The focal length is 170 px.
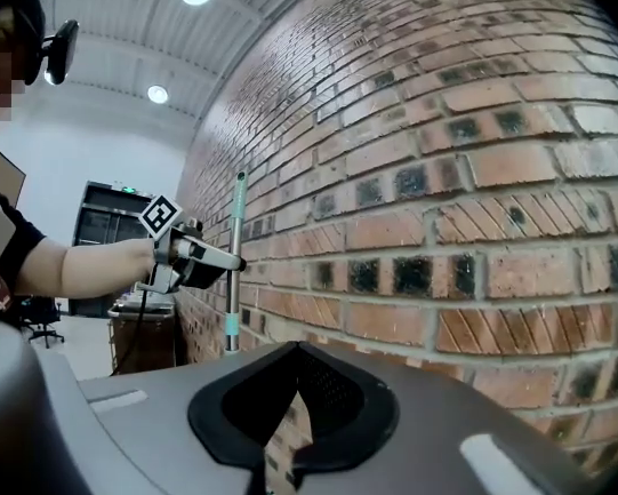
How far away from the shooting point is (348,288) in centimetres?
25.0

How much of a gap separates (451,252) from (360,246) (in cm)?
12.0

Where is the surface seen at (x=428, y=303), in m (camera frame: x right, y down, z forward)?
(0.142, 0.064, 0.175)

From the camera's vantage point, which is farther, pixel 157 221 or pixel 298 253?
pixel 298 253

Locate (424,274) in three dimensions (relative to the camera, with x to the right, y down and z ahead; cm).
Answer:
(13.9, 3.1, 18.5)

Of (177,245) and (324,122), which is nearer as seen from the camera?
(177,245)

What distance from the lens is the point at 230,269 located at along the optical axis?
26.0 cm

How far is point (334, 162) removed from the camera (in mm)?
309

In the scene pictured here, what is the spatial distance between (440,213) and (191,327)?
1.26 metres

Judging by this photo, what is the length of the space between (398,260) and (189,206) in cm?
189.9

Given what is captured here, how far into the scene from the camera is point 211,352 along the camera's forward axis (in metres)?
0.59

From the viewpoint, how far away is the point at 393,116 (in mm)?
236

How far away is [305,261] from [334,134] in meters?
0.26

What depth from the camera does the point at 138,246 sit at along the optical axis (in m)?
0.22

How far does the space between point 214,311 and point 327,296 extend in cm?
55.9

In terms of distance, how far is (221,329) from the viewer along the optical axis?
544 mm

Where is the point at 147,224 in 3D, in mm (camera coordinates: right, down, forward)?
(-257, -41, 212)

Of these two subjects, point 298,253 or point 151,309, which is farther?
point 151,309

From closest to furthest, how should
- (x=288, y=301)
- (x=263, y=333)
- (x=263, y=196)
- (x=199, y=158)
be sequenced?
(x=288, y=301) < (x=263, y=333) < (x=263, y=196) < (x=199, y=158)

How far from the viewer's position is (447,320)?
15.7 centimetres

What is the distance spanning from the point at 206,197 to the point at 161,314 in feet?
2.62

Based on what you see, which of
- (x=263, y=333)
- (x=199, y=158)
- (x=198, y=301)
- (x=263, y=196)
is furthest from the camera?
(x=199, y=158)

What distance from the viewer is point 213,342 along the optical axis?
0.59 metres
